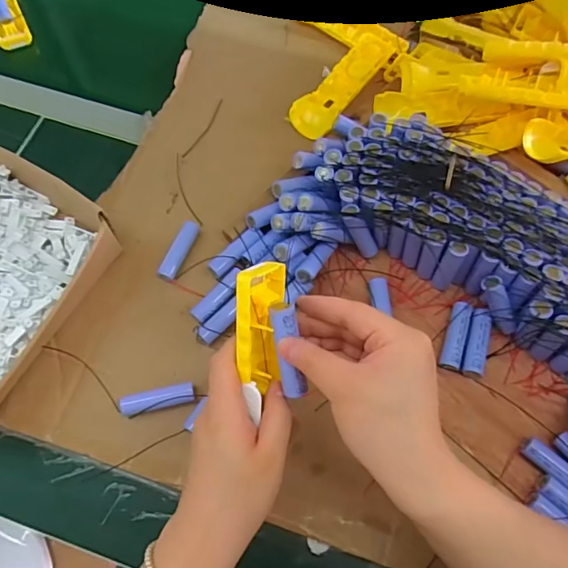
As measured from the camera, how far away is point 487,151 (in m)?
0.517

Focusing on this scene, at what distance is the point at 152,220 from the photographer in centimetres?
51.5

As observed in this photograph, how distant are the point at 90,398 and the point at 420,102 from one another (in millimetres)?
468

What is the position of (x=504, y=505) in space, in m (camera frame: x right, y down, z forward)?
(0.135, 0.136, 0.292)

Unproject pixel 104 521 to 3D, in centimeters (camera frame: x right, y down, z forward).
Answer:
(-15.6, 20.6, 41.5)

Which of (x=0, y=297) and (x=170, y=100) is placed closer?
(x=0, y=297)

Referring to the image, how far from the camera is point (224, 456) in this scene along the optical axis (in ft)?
1.018

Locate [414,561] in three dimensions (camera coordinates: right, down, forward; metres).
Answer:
(0.107, 0.227, 0.390)

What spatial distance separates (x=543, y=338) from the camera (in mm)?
427

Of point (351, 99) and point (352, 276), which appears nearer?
point (352, 276)

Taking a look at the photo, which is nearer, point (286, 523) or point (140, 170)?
point (286, 523)

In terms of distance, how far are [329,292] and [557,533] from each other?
0.268 metres

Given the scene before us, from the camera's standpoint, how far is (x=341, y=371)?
0.291 meters

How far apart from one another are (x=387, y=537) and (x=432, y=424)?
0.171 m

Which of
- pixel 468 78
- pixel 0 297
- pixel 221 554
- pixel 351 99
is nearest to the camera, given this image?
pixel 221 554

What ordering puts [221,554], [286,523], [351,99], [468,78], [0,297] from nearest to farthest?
[221,554]
[286,523]
[0,297]
[468,78]
[351,99]

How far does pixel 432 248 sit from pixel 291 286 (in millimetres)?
136

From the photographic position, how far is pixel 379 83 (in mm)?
593

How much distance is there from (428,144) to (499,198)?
0.086 metres

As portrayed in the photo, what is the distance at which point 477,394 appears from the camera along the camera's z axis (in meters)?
0.439

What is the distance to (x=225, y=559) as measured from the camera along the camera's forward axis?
31.1 cm

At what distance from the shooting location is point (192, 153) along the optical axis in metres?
0.552

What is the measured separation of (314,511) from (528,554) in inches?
6.95
